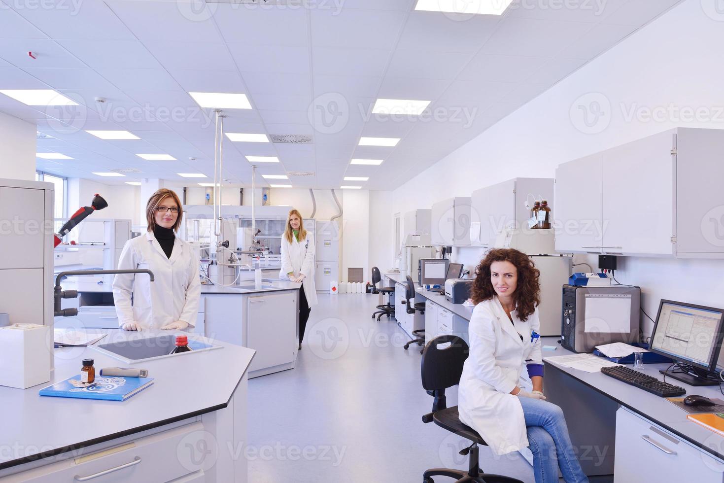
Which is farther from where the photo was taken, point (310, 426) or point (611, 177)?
point (310, 426)

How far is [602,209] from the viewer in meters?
2.22

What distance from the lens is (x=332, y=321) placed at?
21.3ft

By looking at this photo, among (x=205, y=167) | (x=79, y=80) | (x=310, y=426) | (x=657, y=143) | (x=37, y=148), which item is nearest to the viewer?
(x=657, y=143)

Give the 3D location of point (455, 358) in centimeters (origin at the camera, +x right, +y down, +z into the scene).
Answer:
(50, 63, 207)

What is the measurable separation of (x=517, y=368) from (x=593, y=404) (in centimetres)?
70

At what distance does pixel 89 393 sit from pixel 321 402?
222cm

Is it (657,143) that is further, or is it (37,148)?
(37,148)

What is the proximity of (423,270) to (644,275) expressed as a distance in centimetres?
299

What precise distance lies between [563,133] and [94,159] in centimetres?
768

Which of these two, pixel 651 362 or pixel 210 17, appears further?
pixel 210 17

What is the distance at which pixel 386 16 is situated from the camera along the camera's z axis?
2.53 metres

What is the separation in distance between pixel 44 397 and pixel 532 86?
3998mm

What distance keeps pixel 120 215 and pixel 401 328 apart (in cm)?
859

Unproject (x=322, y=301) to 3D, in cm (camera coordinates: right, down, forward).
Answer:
(-89, 135, 865)

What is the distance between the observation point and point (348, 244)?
10.8 metres

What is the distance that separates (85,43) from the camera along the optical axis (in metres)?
2.95

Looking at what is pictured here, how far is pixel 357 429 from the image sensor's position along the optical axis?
2.79 metres

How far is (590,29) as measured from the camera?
8.57ft

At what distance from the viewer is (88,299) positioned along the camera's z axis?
3604 millimetres

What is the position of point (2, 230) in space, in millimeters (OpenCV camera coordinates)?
(-1256, -37, 1344)

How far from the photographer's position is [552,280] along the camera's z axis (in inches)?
107

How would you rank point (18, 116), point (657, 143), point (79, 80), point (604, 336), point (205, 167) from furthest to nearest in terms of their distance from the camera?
point (205, 167), point (18, 116), point (79, 80), point (604, 336), point (657, 143)
